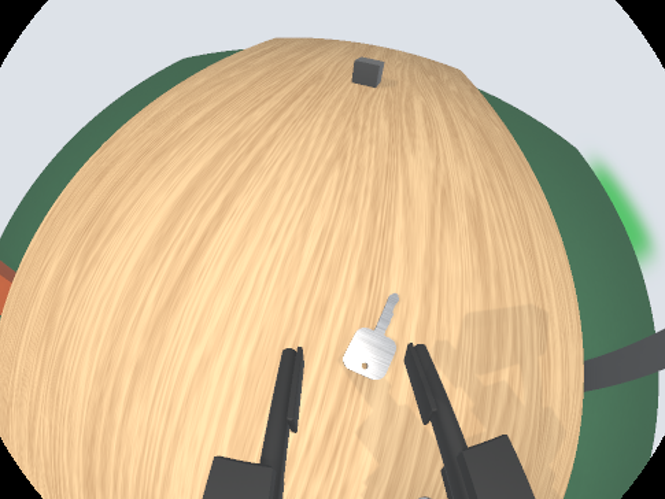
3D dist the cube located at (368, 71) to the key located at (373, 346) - 391 mm
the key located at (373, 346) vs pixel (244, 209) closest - the key located at (373, 346)
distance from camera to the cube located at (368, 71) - 307 mm
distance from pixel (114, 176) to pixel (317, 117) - 265 mm
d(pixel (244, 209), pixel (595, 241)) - 2954 mm
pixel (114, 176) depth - 192 mm
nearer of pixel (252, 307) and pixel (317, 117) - pixel (252, 307)
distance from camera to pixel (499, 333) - 134 mm
